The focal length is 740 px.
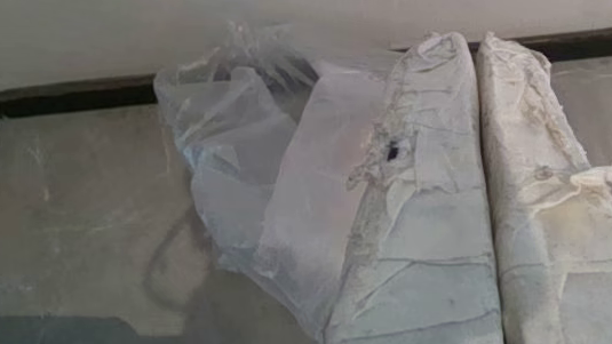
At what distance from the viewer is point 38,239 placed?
0.805 meters

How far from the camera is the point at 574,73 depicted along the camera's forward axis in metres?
0.773

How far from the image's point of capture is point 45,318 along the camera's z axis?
0.776m

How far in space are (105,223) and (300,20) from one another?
294 millimetres

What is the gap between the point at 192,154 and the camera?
56.6cm

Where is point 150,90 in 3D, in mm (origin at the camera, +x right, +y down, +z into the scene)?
(-167, -89, 827)

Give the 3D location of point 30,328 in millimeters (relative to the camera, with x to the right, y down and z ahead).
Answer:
(-264, 150, 774)

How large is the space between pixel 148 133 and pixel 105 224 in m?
0.106

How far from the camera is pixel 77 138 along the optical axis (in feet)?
2.750

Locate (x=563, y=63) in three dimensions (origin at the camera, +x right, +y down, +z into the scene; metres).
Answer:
(0.285, -0.119, 0.784)

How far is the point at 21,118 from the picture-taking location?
33.56 inches

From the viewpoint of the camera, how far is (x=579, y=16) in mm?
716

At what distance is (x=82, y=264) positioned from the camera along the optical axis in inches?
31.01

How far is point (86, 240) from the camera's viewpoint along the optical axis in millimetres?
797
